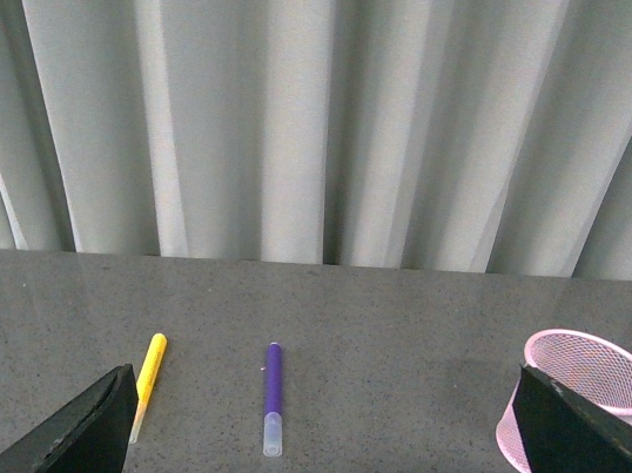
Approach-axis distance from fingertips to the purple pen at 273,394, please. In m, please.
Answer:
0.250 meters.
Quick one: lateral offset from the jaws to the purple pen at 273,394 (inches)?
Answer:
0.5 inches left.
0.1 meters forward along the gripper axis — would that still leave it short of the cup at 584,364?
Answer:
Yep.
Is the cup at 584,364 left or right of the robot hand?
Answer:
Right.
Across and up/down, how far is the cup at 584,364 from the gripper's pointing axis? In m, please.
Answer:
0.247 meters right / 0.182 meters down.
